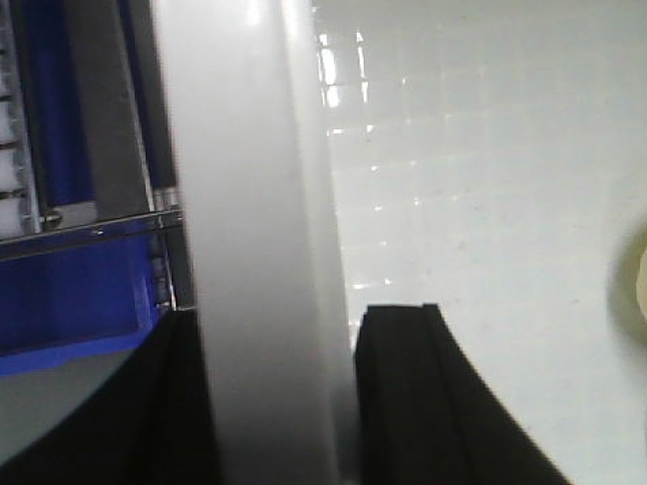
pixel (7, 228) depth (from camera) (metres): 0.44
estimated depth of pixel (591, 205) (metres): 0.31
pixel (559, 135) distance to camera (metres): 0.31
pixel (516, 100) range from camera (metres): 0.30
